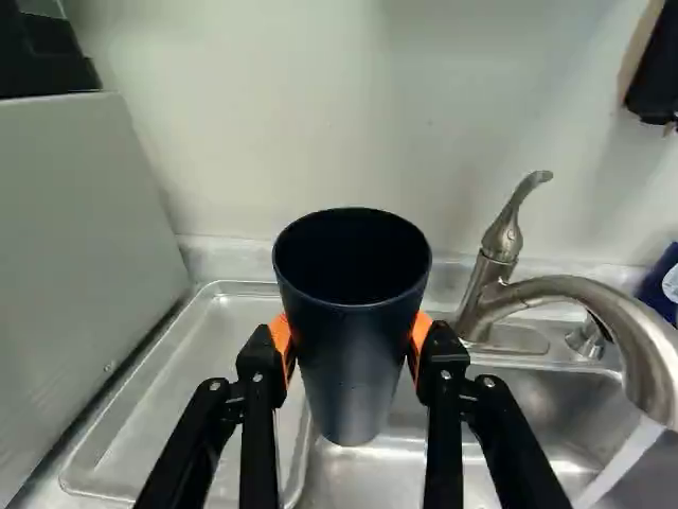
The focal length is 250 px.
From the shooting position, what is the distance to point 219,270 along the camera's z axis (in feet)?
1.56

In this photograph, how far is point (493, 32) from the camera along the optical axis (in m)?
0.29

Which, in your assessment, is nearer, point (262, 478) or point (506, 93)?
point (262, 478)

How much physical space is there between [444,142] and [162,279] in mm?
466

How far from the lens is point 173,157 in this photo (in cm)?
40.0

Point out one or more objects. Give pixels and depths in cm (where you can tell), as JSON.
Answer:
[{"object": "tray", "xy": [143, 428], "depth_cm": 28.6}, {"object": "microwave", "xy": [84, 276], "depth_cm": 27.0}, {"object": "faucet", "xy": [582, 296], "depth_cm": 21.3}, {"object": "dark cup", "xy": [354, 318]}]

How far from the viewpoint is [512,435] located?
0.313 ft

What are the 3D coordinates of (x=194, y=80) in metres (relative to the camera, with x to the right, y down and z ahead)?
(-0.210, -0.251, 0.340)

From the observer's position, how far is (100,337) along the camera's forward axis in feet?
0.96

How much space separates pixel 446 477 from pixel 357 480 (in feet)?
1.42

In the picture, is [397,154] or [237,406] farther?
[397,154]

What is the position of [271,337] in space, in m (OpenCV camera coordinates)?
(-0.042, 0.039, 0.138)

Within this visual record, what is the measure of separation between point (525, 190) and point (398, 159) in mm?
177

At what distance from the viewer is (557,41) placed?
0.29 m

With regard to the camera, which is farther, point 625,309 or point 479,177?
point 479,177

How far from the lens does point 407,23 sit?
0.29 m

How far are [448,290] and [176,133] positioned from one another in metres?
0.52

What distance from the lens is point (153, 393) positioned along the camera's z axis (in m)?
0.32
